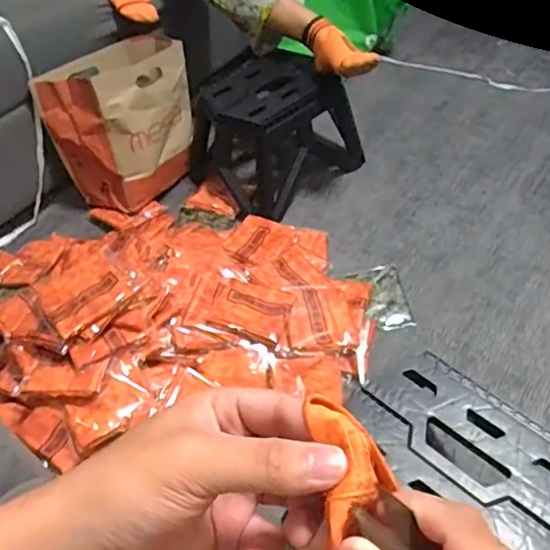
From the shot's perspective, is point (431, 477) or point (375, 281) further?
point (375, 281)

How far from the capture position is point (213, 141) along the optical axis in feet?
4.08

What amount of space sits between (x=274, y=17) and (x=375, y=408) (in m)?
0.87

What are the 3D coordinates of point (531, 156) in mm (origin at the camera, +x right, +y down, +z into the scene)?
(594, -274, 1317)

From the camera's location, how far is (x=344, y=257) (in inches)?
45.36

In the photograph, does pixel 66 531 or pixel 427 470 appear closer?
pixel 66 531

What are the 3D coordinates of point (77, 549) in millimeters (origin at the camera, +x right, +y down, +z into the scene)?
(-78, 108, 223)

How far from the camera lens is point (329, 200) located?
1.28 metres

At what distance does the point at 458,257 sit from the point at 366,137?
0.43 m

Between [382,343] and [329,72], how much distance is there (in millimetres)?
565

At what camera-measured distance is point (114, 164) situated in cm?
120.7

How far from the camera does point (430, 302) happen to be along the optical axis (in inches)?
41.90

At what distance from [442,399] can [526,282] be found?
497 millimetres

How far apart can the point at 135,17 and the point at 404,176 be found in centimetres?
68.1

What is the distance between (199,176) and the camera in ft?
4.30

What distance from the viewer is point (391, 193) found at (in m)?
1.27

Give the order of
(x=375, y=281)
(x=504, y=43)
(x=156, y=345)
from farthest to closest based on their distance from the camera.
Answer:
(x=504, y=43) > (x=375, y=281) > (x=156, y=345)

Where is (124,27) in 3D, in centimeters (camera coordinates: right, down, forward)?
(-32.1, -52.5, 121.2)

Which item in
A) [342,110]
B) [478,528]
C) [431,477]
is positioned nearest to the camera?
[478,528]

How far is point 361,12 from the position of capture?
59.20 inches

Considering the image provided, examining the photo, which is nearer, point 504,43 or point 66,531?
point 66,531

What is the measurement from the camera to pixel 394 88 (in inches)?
58.63

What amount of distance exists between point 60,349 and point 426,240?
73.7 centimetres
